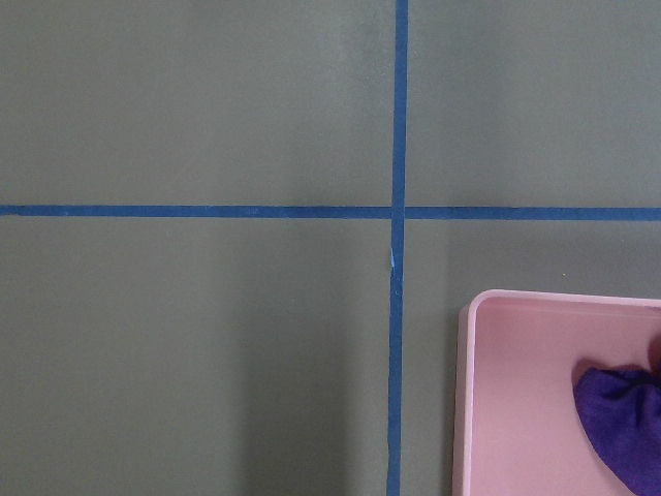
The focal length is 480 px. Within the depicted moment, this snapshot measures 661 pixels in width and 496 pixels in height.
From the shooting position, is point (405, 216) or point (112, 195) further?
point (112, 195)

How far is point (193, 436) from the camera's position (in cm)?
38.8

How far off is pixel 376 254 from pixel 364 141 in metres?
0.094

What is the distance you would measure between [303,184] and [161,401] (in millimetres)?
214

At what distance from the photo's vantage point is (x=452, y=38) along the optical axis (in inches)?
15.44

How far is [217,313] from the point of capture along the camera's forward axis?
39.5 cm

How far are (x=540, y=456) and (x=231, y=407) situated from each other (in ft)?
0.783

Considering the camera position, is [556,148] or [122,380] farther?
[122,380]

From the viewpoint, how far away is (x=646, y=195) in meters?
0.363

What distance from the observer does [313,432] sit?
377mm

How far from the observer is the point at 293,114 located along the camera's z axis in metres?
0.403

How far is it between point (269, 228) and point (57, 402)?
0.233 metres

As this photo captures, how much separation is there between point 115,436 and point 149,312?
0.106m

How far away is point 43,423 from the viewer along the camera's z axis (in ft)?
1.326

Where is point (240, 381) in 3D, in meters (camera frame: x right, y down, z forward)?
(-0.074, 0.110, 0.388)

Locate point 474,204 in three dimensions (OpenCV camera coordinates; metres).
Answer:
(0.113, -0.034, 0.378)

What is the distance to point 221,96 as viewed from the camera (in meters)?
0.412

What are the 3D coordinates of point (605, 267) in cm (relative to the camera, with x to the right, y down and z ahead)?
(20.8, 1.6, 36.2)

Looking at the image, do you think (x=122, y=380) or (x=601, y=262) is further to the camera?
(x=122, y=380)

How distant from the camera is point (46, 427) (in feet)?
1.324

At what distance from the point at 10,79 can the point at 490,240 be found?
0.451 m
